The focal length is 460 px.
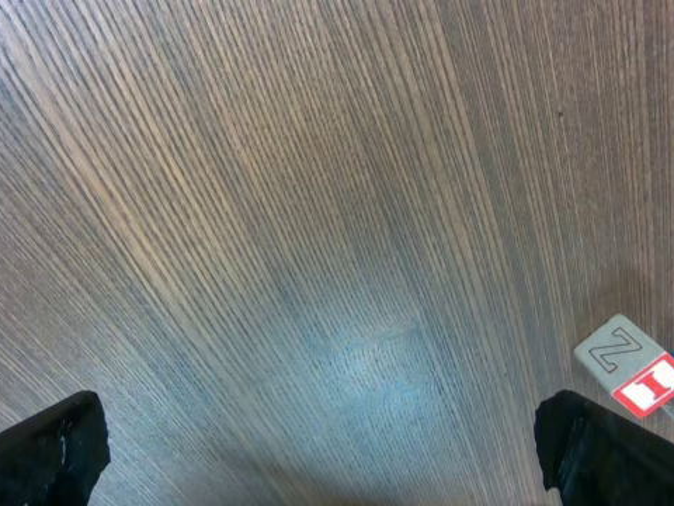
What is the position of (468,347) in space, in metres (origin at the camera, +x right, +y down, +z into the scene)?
(0.063, 0.046, 0.220)

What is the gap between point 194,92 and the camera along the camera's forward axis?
0.498ft

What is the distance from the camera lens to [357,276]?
193mm

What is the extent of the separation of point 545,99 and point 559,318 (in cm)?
10.6

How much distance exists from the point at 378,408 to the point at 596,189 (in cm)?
14.2

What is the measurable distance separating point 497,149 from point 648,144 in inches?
2.53

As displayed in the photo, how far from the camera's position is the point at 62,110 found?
148 mm

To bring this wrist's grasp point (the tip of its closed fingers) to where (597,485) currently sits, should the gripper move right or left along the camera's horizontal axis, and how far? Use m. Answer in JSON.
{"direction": "right", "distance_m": 0.048}

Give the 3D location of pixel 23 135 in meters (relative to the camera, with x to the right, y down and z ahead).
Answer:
(-0.105, -0.039, 0.150)

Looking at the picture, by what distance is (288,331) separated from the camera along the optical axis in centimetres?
20.1

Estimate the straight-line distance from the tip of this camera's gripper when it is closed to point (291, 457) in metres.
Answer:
0.16

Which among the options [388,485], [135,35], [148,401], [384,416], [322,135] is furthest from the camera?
[388,485]

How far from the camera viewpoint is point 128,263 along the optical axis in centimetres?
17.6

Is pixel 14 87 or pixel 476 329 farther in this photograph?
pixel 476 329

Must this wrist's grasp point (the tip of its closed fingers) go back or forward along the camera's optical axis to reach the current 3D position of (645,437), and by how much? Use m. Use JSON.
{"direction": "back", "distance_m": 0.023}

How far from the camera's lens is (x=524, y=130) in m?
0.17

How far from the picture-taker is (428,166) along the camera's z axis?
0.18m

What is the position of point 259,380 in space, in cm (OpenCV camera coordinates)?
(-3.6, 5.9, 21.1)

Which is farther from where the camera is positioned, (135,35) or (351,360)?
(351,360)

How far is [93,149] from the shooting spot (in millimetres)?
155

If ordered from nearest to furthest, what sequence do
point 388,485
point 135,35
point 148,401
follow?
point 135,35
point 148,401
point 388,485

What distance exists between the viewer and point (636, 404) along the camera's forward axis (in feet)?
0.68

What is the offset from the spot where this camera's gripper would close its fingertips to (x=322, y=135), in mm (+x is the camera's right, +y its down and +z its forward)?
(-3, -76, 70)

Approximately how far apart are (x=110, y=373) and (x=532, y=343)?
198mm

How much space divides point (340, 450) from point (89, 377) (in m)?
0.13

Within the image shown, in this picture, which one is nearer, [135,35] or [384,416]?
[135,35]

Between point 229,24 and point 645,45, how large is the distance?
14.8cm
